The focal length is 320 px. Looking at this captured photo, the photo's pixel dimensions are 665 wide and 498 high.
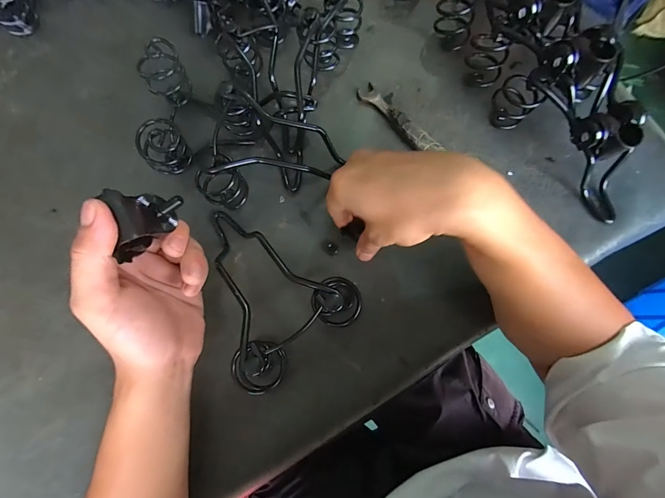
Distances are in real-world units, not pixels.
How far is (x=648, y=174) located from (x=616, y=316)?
0.205 metres

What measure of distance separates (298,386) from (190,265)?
6.73 inches

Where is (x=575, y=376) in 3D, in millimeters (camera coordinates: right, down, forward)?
(206, 107, 271)

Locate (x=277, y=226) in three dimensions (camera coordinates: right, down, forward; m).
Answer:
(-0.060, -0.025, 0.351)

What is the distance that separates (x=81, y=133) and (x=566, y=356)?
0.550 metres

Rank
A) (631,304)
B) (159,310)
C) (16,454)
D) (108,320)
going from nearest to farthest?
(108,320) < (159,310) < (16,454) < (631,304)

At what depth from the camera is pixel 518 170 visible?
0.362 metres

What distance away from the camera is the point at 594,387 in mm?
253

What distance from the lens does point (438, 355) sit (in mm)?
323

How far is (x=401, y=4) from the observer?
41.2 centimetres

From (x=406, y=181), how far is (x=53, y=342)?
0.378m

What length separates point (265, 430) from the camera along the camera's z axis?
310 millimetres

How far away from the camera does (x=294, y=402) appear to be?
0.320 meters

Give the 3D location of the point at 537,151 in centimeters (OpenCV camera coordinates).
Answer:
(23.5, -11.2, 36.7)

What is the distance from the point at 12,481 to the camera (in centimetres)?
29.8

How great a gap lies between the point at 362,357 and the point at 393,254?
111 mm

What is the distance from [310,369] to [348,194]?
18.9 cm

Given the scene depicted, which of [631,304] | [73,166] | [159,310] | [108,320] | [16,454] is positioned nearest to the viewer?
[108,320]

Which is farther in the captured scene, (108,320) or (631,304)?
(631,304)

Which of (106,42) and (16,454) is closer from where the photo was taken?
(16,454)

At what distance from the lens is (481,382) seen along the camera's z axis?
17.64 inches

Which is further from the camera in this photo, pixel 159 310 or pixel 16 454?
pixel 16 454

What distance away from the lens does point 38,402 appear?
314 millimetres
